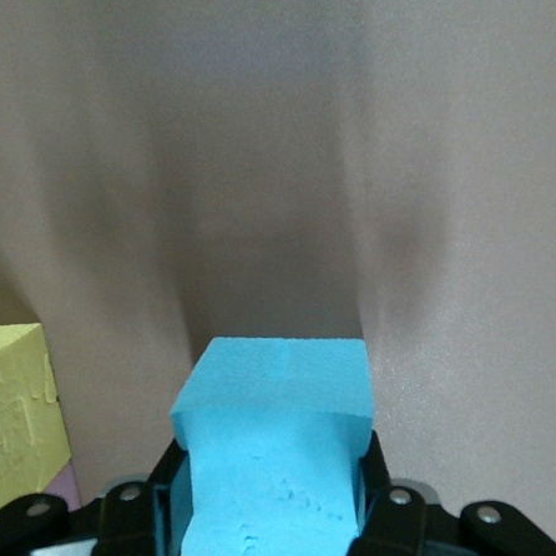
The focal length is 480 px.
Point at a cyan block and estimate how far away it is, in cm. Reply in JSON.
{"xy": [272, 413], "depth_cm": 13.1}
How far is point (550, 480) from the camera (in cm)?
19.8
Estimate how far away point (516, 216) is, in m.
0.17
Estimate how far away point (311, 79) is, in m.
0.16
